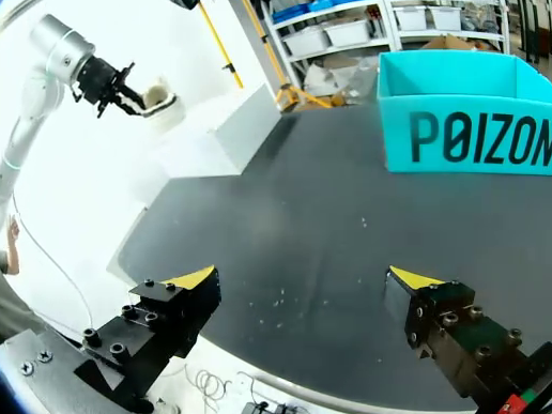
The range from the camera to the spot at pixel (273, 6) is 172.2 centimeters.
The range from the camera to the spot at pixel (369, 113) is 53.5 centimeters.
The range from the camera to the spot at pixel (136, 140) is 133.9 centimeters.
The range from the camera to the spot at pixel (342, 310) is 27.2 centimeters.
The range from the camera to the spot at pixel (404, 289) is 8.1 centimeters.
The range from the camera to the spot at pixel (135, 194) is 139.4 centimeters.
